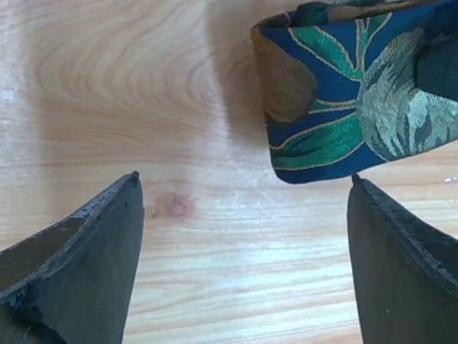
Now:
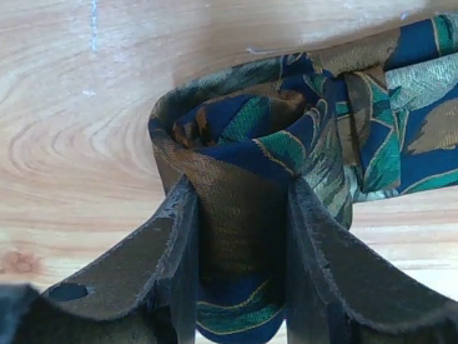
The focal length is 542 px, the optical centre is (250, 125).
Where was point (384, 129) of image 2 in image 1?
out of view
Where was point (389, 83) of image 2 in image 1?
out of view
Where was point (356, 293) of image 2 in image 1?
on the gripper
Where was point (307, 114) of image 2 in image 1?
moved
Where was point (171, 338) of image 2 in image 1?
on the gripper
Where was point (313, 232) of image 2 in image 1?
on the gripper
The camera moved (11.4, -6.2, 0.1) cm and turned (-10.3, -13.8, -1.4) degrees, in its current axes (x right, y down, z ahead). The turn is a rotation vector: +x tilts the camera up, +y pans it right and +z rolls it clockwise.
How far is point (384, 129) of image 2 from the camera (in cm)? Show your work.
Same point in image 1: out of view, so can't triangulate
Estimated depth ≈ 18.6 cm
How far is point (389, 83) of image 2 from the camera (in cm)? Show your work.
Same point in image 1: out of view, so can't triangulate
Estimated depth ≈ 18.5 cm
